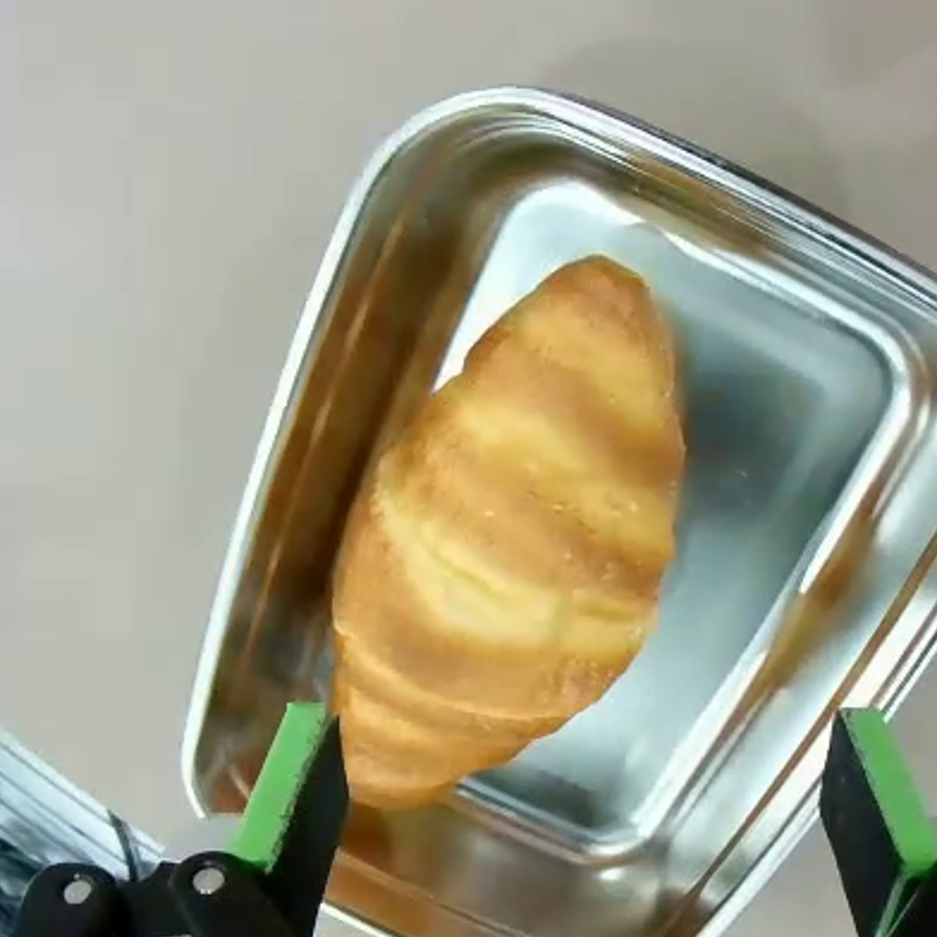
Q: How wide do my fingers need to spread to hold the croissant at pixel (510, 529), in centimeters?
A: about 6.8 cm
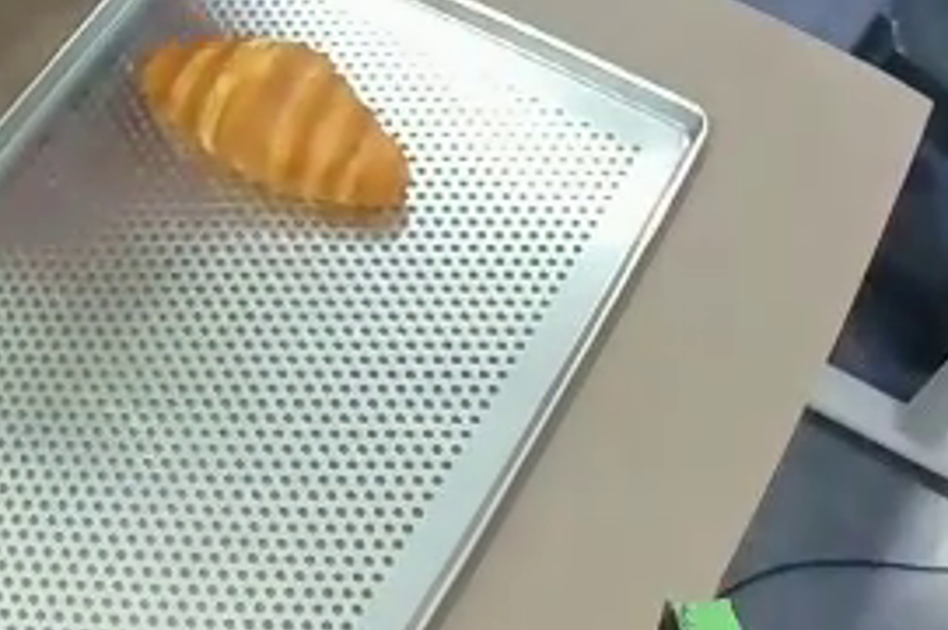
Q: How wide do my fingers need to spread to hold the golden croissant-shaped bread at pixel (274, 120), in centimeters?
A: about 7.0 cm
